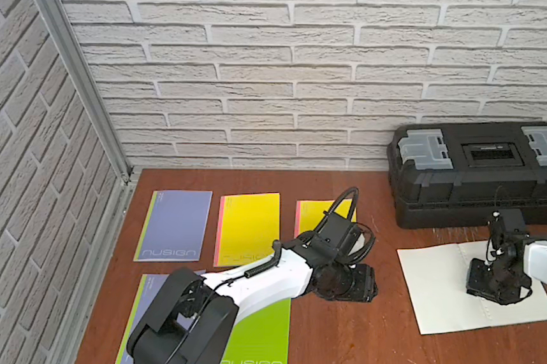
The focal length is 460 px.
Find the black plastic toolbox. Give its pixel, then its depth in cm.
(454, 174), 99.0 cm
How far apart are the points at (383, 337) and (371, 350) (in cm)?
3.8
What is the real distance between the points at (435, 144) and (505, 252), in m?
0.377
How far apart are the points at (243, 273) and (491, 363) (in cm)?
58.0
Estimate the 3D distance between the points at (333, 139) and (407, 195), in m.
0.290
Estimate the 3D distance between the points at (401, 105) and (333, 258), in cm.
52.9
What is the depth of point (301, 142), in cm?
120.6
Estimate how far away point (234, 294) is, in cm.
54.3
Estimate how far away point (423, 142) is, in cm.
104.9
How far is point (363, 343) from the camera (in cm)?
93.1
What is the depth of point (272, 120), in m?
1.150
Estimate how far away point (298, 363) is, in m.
0.903
